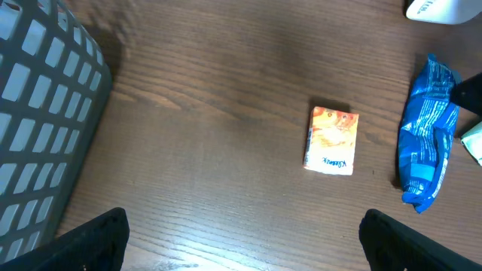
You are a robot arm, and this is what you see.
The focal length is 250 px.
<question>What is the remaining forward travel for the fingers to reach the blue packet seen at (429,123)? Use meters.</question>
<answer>Around 0.206m forward.</answer>
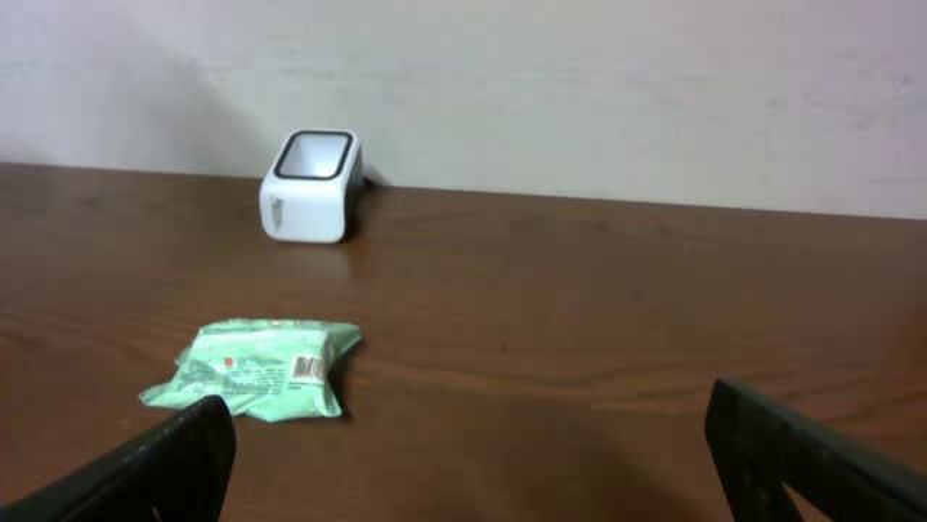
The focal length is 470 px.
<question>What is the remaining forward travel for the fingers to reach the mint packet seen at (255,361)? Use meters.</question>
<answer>Around 0.173m forward.</answer>
